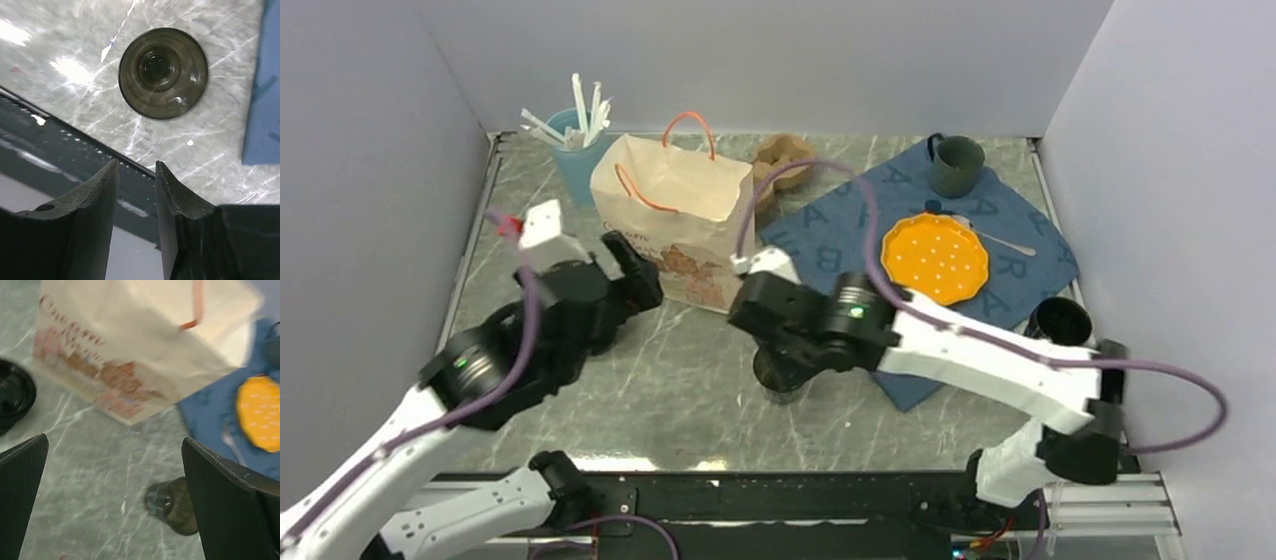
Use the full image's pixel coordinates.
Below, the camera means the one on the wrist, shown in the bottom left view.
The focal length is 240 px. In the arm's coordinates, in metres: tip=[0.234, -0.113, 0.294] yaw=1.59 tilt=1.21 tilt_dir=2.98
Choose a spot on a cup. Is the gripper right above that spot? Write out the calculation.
Cup: pixel (173, 505)
Going straight down, the gripper lands at: (47, 467)
Offset right in the image ≈ 0.173 m
Offset up in the image ≈ -0.053 m
Image right, in the arm's axes = (cos(yaw), sin(yaw)) = (cos(1.59), sin(1.59)) = (-0.019, 1.000)
Image up, in the arm's axes = (-sin(yaw), cos(yaw)) = (-1.000, -0.019)
Move = offset right × image right + offset up × image up = 0.173 × (-0.019, 1.000) + (-0.053) × (-1.000, -0.019) = (0.050, 0.174) m
Target = tip + move = (0.234, -0.113) + (0.050, 0.174) = (0.284, 0.061) m
Length of the move = √(0.050² + 0.174²) = 0.181 m
Lined up (within 0.02 m)? 0.181 ≥ 0.02, so no
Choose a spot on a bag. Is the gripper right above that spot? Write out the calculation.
Bag: pixel (136, 338)
Going straight down, the gripper lands at: (47, 467)
Offset right in the image ≈ 0.042 m
Offset up in the image ≈ 0.115 m
Image right, in the arm's axes = (cos(yaw), sin(yaw)) = (cos(1.59), sin(1.59)) = (-0.019, 1.000)
Image up, in the arm's axes = (-sin(yaw), cos(yaw)) = (-1.000, -0.019)
Move = offset right × image right + offset up × image up = 0.042 × (-0.019, 1.000) + 0.115 × (-1.000, -0.019) = (-0.116, 0.040) m
Target = tip + move = (0.234, -0.113) + (-0.116, 0.040) = (0.118, -0.073) m
Length of the move = √((-0.116)² + 0.040²) = 0.123 m
Lined up (within 0.02 m)? 0.123 ≥ 0.02, so no
